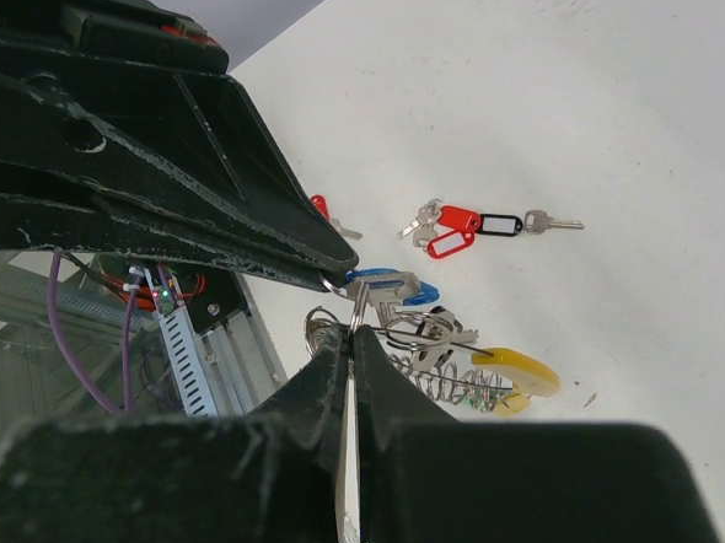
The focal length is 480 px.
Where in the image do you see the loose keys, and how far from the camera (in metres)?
(454, 229), 0.480 metres

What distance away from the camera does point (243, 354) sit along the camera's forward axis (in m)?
0.524

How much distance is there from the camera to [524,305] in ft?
1.427

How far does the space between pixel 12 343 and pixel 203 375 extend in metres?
0.545

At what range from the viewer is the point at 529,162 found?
480 mm

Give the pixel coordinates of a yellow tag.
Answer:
[517,372]

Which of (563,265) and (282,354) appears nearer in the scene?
(563,265)

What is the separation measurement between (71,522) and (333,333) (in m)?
0.101

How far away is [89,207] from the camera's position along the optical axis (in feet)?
0.410

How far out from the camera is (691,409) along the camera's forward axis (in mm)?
364

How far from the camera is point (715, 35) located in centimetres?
45.8

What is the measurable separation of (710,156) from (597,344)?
197 millimetres

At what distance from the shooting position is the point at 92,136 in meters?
0.114

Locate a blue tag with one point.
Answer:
[423, 295]

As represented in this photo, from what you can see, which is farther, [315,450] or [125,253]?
[125,253]

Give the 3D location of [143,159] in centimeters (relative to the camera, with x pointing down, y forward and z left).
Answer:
(-2.8, 11.9, 5.5)

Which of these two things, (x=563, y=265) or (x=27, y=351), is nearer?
(x=563, y=265)

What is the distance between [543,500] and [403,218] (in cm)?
48.5

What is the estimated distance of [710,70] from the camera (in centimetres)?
44.8

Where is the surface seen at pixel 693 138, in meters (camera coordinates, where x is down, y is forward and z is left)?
(-0.120, 0.432, -0.299)
